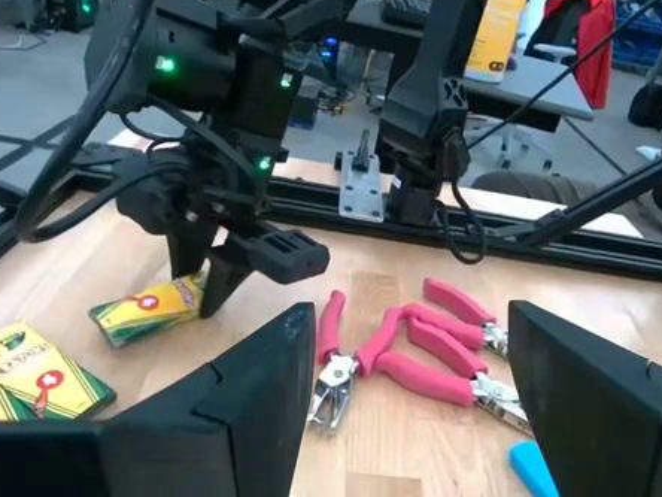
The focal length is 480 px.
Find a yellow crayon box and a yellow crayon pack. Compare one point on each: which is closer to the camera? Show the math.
Yellow crayon box: pixel (52, 385), depth ≈ 29.6 cm
Yellow crayon pack: pixel (128, 318), depth ≈ 35.0 cm
Comparison: 29.6 < 35.0
Answer: yellow crayon box
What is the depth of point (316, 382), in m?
0.34
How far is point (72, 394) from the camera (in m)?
0.29
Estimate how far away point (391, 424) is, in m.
0.33
